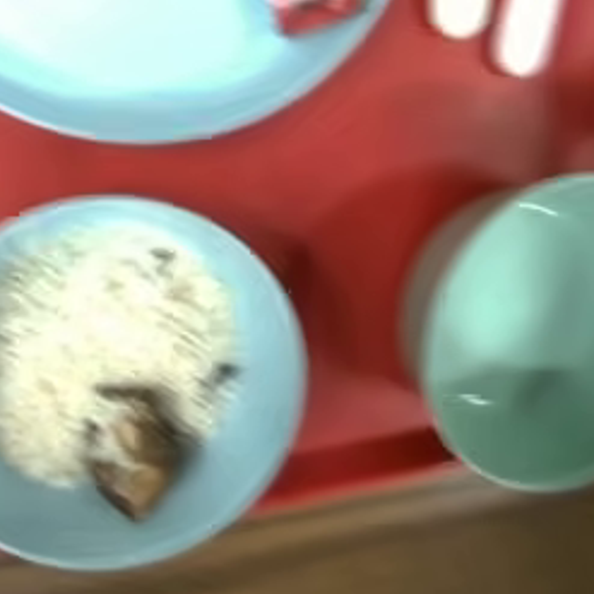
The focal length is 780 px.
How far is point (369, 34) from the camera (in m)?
0.281
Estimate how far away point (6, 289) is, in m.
0.255
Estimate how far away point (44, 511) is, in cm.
25.5
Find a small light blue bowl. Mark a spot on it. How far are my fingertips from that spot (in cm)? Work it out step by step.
Where the fingertips would meet: at (282, 543), depth ≈ 9.5 cm
Small light blue bowl: at (51, 525), depth ≈ 25.1 cm
Ahead = object depth - fingertip depth = 25.1 - 9.5 = 15.6 cm
Right of the fingertips ≈ -7.6 cm
Down from the fingertips ≈ 5.0 cm
Total distance = √(ahead² + right² + down²) = √(15.6² + (-7.6)² + 5.0²) = 18.1 cm
